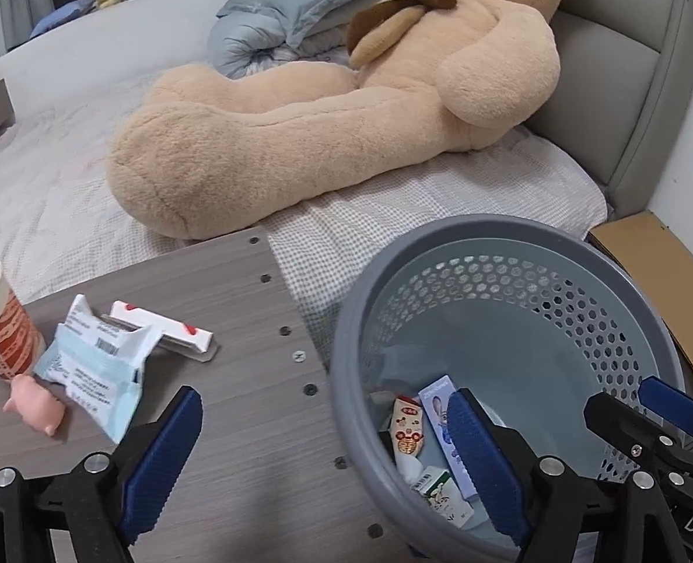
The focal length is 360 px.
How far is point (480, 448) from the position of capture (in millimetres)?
88

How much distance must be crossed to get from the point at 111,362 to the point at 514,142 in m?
0.822

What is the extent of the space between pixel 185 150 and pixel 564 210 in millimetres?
607

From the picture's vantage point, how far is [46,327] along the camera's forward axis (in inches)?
8.66

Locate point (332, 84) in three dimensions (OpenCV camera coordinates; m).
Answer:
(-0.023, -0.406, 0.659)

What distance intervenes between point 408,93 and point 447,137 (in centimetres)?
10.1

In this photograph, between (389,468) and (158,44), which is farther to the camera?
(158,44)

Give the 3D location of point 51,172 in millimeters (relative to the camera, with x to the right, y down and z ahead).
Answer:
(-702, -275, 613)

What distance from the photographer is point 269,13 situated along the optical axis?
803 mm

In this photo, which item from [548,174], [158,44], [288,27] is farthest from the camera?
[158,44]

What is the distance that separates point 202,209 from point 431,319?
0.866ft

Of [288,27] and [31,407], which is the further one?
[288,27]

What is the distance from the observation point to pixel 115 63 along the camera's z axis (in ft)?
3.693

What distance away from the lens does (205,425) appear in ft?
0.602

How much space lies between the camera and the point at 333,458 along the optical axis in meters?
0.176

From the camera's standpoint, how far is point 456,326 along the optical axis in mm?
351

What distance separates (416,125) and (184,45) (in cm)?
136.5

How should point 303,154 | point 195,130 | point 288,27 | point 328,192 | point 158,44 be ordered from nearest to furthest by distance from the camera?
point 195,130 → point 303,154 → point 328,192 → point 288,27 → point 158,44

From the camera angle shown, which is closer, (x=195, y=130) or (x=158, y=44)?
(x=195, y=130)

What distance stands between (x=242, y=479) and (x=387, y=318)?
15.9 centimetres

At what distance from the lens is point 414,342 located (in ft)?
1.120

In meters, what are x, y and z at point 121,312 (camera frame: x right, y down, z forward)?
(-0.158, 0.021, 0.215)

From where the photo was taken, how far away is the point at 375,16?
22.97 inches
